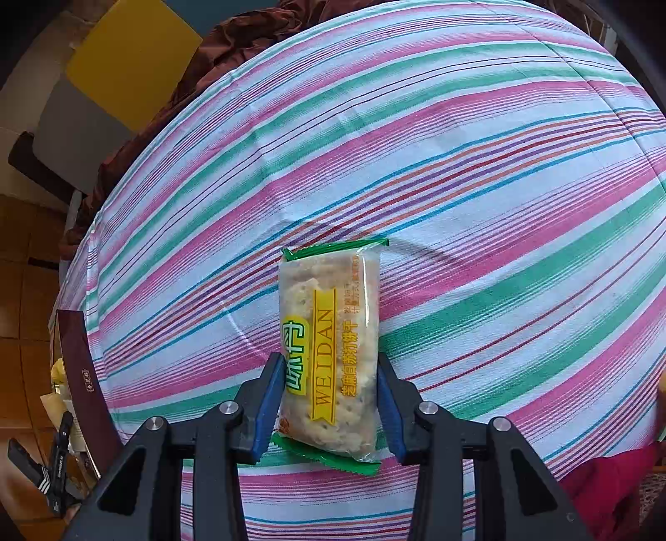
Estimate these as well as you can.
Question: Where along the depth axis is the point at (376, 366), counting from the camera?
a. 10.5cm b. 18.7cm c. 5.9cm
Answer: a

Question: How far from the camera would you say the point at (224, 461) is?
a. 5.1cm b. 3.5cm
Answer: a

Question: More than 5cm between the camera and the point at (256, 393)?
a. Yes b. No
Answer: a

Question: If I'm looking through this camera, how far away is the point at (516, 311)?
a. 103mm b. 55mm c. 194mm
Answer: a

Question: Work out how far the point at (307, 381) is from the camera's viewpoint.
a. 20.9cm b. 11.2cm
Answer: b

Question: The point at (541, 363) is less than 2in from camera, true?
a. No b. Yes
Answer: a

